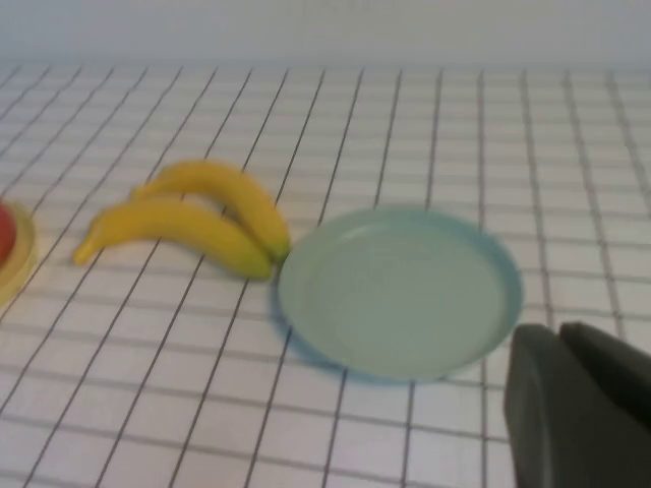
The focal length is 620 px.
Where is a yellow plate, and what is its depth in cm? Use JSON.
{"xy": [14, 271], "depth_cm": 53.8}
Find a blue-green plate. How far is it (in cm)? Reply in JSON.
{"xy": [401, 294], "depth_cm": 51.5}
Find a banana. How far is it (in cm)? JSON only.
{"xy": [214, 178], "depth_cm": 60.7}
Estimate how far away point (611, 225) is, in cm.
56.8
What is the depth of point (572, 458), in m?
0.07
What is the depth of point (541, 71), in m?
0.79
